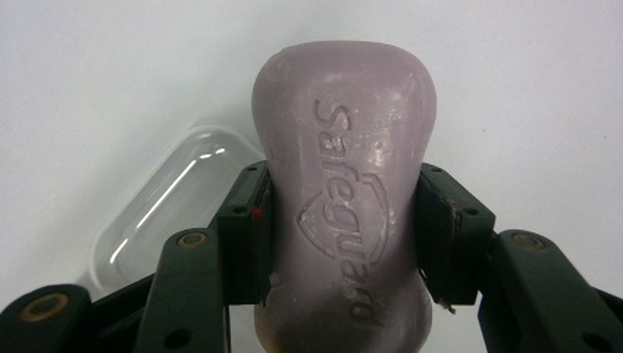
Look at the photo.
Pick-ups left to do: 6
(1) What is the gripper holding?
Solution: It is holding a pale purple bar of soap.
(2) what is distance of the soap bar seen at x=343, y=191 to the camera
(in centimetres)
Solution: I'd estimate 7.1 centimeters.
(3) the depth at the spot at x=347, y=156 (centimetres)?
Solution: I'd estimate 7.0 centimeters.
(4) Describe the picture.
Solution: A dark gripper holds a pale purple Safeguard soap bar above a white surface, with a clear plastic tray behind it.
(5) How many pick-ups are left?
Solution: 6 pick-ups
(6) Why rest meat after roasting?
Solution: Resting lets the juices settle back through the meat so it stays moist when cut.
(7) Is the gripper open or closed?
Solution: The gripper is partly open, with its jaws closed around an object.
